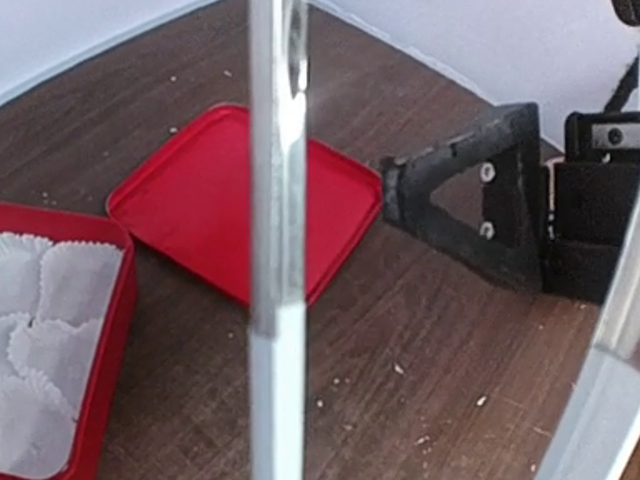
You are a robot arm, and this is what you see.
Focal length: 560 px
Which is the far one, the point at (522, 280) or the point at (410, 90)?
A. the point at (522, 280) B. the point at (410, 90)
B
Can you tell how far the point at (462, 75) is from the camera?
A. 123.7 cm B. 357.4 cm C. 72.8 cm D. 210.3 cm
C
Of the point at (579, 227) and the point at (175, 472), which has the smaller depth?
A. the point at (579, 227) B. the point at (175, 472)
A
